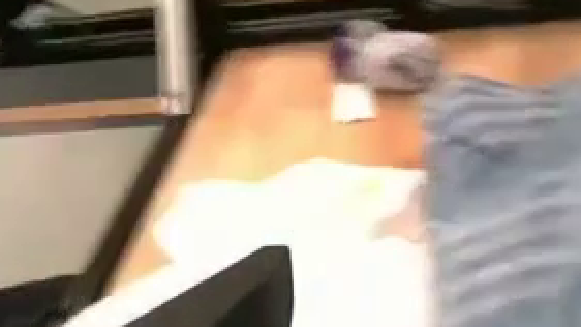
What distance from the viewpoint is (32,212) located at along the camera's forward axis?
0.64 m

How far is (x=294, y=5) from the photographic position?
738mm

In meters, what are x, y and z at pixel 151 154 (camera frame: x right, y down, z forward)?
(-0.123, -0.008, 0.653)

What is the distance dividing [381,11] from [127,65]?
0.947 ft

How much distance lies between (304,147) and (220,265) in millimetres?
134

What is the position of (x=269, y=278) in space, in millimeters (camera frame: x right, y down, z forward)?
(-2, 16, 93)

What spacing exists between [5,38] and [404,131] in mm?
513

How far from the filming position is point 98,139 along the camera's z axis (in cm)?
69.3

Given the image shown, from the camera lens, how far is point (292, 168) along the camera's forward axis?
57.8 centimetres

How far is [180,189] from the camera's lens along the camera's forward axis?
0.61 m

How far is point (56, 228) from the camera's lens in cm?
61.7

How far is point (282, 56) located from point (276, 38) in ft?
0.10

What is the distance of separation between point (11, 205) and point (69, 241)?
3.52 inches

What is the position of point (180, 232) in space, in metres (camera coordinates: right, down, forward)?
(-0.085, 0.056, 0.567)

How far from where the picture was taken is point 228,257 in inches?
20.88

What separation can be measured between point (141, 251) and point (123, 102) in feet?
0.71

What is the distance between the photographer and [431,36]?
669 millimetres

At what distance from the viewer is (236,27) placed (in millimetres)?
749
